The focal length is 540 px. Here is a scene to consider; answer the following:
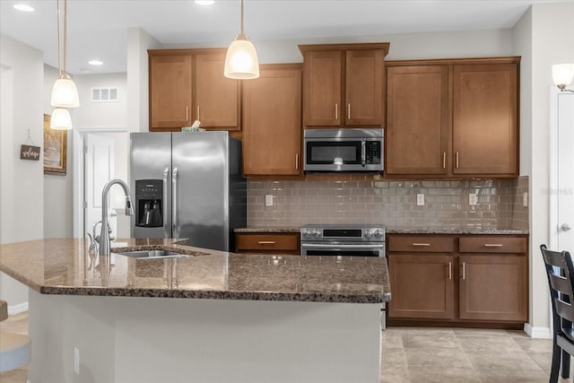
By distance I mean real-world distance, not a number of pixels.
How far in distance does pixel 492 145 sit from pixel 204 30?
2.85 metres

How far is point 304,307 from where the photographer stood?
2.02 metres

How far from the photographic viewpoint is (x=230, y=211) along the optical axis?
15.4 feet

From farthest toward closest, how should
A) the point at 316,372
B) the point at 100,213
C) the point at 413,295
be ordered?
1. the point at 100,213
2. the point at 413,295
3. the point at 316,372

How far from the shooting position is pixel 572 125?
14.3ft

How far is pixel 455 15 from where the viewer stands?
183 inches

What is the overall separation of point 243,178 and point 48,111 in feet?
9.05

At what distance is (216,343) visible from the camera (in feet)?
6.82

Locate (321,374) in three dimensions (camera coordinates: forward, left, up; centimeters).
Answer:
(201, -13, -68)

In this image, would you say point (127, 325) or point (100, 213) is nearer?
point (127, 325)

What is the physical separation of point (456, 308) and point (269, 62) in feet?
9.48

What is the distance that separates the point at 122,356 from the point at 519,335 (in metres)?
3.54

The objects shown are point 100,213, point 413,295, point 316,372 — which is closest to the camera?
point 316,372

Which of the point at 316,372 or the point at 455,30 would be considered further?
the point at 455,30

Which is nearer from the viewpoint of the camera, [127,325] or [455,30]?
[127,325]

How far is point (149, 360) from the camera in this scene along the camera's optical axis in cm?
212

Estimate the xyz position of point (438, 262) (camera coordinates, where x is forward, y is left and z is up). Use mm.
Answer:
(4648, -1305, -612)

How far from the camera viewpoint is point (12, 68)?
519cm

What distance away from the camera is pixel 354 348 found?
199 centimetres

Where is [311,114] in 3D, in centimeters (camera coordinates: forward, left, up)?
(491, -23, 70)

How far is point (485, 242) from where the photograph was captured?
15.1 ft

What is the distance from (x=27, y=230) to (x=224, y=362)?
4.09 meters

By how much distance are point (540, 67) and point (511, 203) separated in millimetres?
1256
